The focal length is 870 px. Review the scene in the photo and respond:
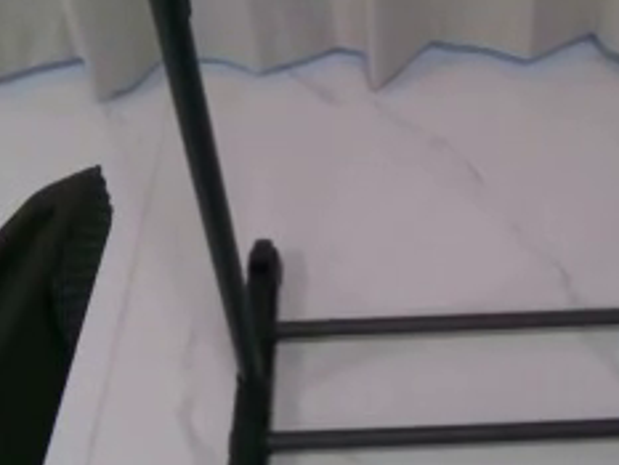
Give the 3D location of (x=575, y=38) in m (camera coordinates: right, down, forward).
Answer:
(0.409, -0.300, 1.307)

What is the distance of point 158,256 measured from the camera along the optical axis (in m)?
1.082

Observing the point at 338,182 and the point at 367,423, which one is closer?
the point at 367,423

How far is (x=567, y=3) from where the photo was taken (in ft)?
4.120

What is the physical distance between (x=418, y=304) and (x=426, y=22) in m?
0.505

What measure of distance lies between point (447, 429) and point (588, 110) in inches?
23.23

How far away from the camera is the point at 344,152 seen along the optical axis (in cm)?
120.0

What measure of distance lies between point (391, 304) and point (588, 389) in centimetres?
23.8

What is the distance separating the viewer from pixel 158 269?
1067 millimetres

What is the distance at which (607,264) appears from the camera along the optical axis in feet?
3.341

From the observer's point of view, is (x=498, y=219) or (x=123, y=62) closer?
(x=498, y=219)

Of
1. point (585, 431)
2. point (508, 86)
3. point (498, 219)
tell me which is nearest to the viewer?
point (585, 431)

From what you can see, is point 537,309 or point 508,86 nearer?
point 537,309

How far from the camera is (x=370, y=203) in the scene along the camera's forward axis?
112.5 centimetres

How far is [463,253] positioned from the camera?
104.7cm

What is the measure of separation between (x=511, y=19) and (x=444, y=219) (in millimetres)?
370

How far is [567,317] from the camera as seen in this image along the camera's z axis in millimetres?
952

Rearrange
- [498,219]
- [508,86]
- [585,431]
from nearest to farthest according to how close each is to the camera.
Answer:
[585,431] → [498,219] → [508,86]

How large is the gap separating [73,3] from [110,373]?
55.1 centimetres

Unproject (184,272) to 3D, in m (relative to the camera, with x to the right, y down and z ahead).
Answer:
(-0.151, 0.048, 1.060)

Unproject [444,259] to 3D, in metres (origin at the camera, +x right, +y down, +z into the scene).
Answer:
(0.163, 0.032, 1.042)

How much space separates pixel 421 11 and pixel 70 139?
545 mm

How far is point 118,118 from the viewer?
1289 millimetres
